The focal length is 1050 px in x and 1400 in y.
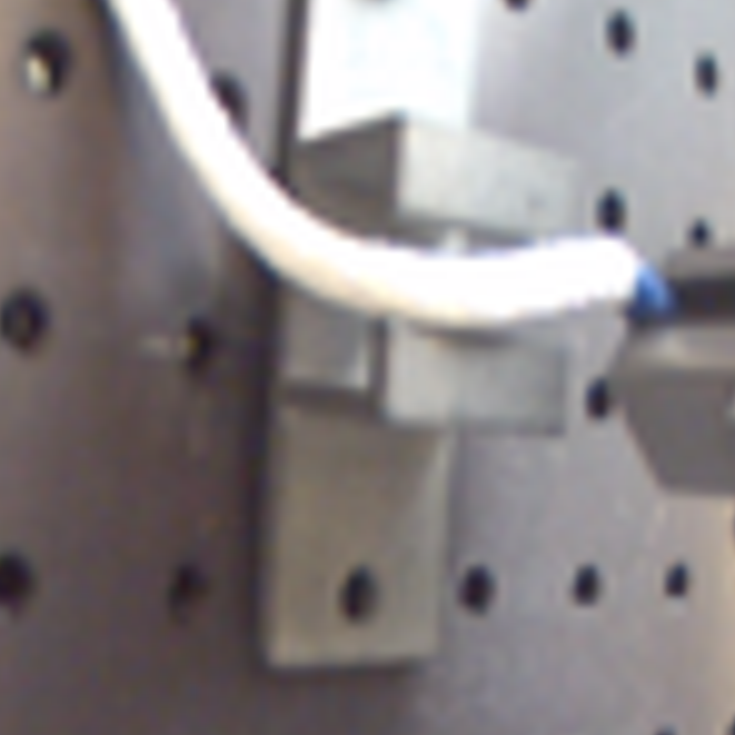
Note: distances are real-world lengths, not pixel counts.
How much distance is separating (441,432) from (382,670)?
0.028m

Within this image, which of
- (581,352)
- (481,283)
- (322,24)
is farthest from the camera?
(581,352)

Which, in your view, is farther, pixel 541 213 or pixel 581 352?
pixel 581 352

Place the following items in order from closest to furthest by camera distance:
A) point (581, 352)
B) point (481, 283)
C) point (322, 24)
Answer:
point (481, 283) → point (322, 24) → point (581, 352)

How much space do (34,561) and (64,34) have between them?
50 millimetres

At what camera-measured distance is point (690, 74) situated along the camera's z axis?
7.45 inches

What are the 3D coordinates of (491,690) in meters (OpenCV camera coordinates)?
(0.020, 0.040, 0.167)

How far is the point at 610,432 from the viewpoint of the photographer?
179 mm

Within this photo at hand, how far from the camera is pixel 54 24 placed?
125mm

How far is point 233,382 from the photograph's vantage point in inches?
5.52

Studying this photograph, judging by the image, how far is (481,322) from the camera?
12.0 centimetres

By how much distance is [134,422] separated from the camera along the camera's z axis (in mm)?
133

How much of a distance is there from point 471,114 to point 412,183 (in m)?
0.044

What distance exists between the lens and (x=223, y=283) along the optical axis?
0.455 feet

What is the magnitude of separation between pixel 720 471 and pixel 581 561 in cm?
5.7

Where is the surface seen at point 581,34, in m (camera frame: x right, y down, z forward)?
(0.036, -0.043, 0.173)

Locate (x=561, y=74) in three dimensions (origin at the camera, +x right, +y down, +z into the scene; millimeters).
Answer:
(32, -37, 171)

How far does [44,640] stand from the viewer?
127 mm

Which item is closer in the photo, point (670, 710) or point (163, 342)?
point (163, 342)

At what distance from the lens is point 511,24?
0.165 m

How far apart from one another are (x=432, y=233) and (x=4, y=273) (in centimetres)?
6.2

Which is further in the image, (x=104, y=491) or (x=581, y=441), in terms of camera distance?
(x=581, y=441)
